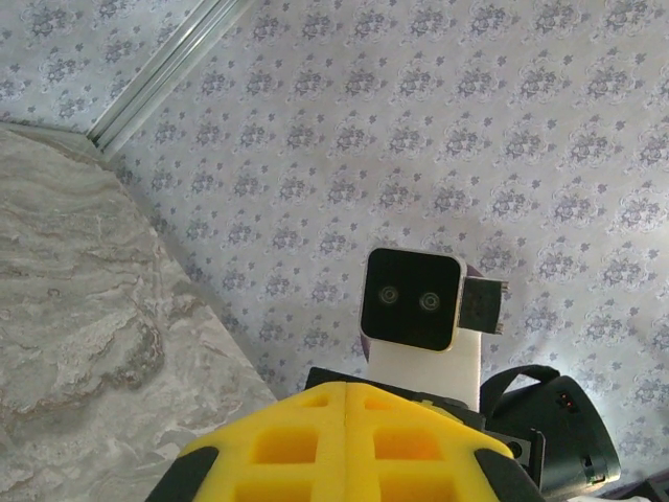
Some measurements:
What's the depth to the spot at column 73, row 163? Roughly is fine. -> I'd estimate 64 centimetres.
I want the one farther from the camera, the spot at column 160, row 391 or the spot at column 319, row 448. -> The spot at column 160, row 391 is more distant.
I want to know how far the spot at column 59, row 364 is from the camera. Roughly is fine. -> The spot at column 59, row 364 sits about 44 centimetres away.
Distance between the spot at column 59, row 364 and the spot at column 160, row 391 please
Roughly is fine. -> Somewhere around 13 centimetres.
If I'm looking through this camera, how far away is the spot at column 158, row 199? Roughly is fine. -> Around 71 centimetres.
